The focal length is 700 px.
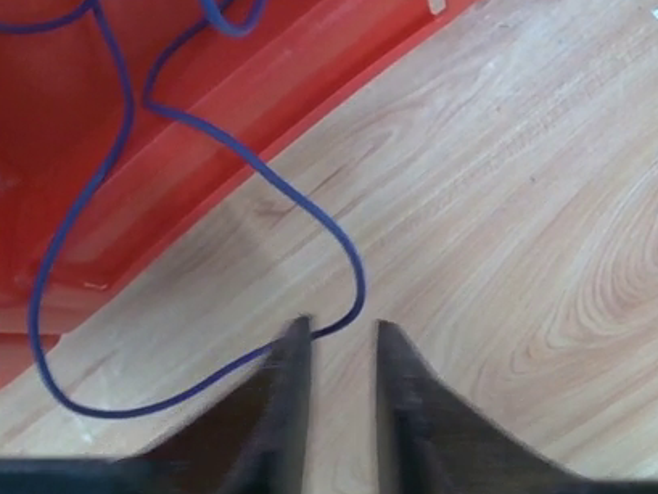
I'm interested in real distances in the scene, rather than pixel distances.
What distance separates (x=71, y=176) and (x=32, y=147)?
25 mm

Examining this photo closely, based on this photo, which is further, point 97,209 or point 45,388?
point 45,388

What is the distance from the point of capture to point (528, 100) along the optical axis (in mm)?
187

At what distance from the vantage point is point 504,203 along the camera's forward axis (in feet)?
0.646

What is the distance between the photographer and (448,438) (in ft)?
0.277

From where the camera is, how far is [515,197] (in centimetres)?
19.7

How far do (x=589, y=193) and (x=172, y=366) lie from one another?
130mm

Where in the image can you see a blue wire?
(359, 280)

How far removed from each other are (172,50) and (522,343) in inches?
5.32

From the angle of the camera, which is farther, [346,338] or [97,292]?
[346,338]

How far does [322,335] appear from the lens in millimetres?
201

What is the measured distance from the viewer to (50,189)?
0.481ft

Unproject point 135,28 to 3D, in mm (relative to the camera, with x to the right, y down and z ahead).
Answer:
(-43, -49, 157)

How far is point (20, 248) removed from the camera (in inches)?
5.12

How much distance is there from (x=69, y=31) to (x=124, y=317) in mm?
74

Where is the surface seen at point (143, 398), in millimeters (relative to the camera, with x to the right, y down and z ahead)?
(-53, 43, 199)

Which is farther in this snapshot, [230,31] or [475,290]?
[475,290]

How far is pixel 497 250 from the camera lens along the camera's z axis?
0.664 ft
